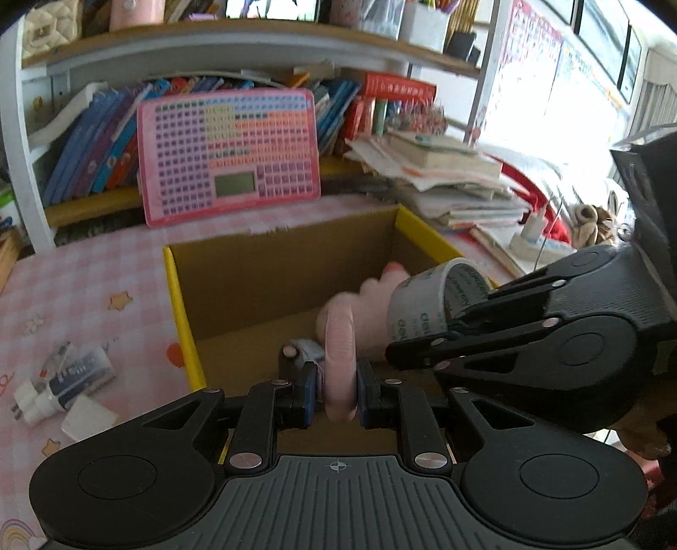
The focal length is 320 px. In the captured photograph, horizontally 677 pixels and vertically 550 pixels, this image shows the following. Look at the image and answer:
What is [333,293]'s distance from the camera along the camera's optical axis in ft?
1.18

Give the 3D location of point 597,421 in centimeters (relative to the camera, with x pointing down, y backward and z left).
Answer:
(3.9, -6.5, -7.7)

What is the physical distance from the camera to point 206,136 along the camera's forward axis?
0.45m

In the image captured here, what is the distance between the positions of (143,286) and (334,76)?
2.026ft

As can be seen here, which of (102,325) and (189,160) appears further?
(189,160)

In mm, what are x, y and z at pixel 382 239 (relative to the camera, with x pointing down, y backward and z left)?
(-57, -340, -46)

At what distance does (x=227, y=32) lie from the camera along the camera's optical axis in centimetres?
39.0

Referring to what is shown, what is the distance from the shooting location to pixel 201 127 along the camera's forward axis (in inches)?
17.16

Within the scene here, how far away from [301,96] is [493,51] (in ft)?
1.60

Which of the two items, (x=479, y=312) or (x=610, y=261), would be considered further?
(x=479, y=312)

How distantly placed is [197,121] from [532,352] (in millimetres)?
542

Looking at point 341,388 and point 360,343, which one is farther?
point 360,343

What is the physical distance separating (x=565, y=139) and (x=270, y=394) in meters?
2.08

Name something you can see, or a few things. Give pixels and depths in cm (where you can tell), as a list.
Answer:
- desk [85, 271]: 35.1 cm
- tube [81, 375]: 21.1 cm
- white plug [28, 400]

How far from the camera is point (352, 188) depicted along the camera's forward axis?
0.65 m

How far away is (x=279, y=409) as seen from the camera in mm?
92

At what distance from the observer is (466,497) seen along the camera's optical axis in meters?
0.05

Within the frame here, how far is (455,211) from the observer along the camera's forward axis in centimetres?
53.2
